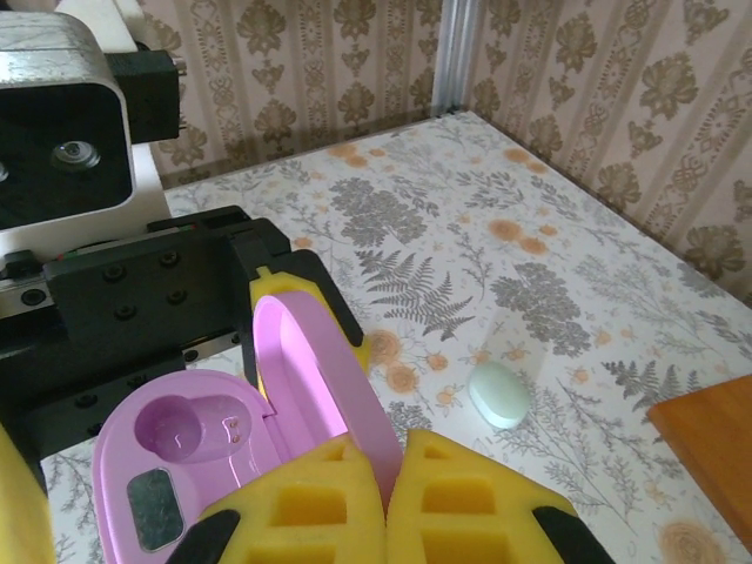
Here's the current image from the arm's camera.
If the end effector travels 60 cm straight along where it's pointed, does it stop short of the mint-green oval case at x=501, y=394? No
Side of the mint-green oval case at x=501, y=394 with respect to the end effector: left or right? Right
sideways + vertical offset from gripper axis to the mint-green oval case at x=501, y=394 Right 10.5 cm and down 18.1 cm
